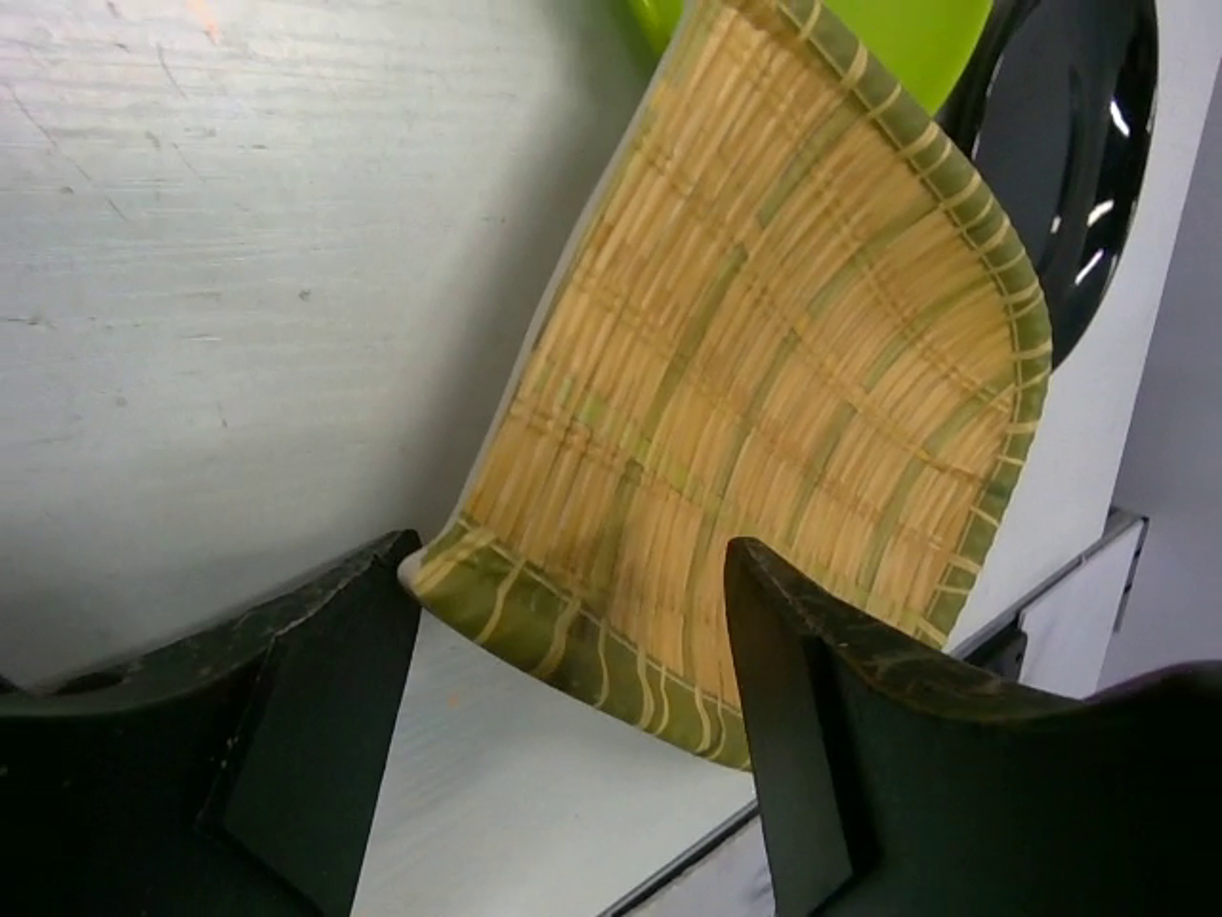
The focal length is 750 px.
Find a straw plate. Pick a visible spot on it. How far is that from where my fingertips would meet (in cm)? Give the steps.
Where the fingertips would meet: at (569, 550), depth ≈ 14.9 cm
Straw plate: at (787, 352), depth ≈ 19.8 cm
Ahead = object depth - fingertip depth = 19.8 - 14.9 = 4.9 cm
Right of the fingertips ≈ 5.6 cm
Down from the fingertips ≈ -4.7 cm
Distance = √(ahead² + right² + down²) = √(4.9² + 5.6² + (-4.7)²) = 8.8 cm
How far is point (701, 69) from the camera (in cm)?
13.4
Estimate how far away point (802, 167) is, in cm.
16.1
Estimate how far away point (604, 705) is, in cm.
15.1
